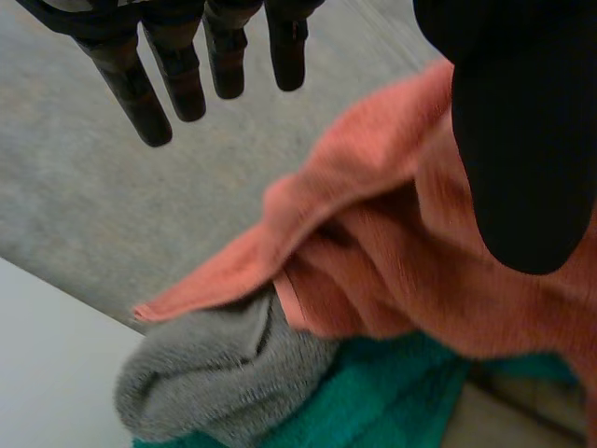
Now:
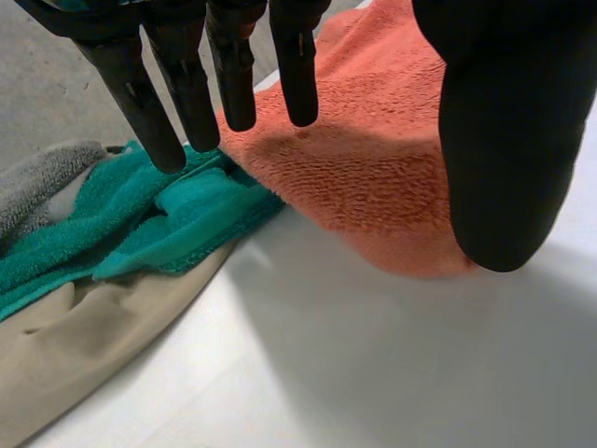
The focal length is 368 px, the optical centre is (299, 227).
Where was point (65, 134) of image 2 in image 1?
[241, 197]
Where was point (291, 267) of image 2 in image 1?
out of view
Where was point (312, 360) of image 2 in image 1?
out of view
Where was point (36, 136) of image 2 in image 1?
[216, 206]
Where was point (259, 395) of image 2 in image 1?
out of view
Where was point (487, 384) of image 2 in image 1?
out of view
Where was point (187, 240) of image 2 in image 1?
out of view
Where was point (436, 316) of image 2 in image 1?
out of view
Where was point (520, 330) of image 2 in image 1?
out of view
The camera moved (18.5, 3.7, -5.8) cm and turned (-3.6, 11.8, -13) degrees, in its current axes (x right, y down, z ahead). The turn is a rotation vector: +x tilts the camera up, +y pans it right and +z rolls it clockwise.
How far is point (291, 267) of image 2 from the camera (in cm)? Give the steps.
In image 1: out of view, so can't triangulate
Estimated depth ≈ 16.7 cm
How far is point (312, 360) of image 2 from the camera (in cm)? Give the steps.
In image 1: out of view, so can't triangulate
Estimated depth ≈ 12.4 cm
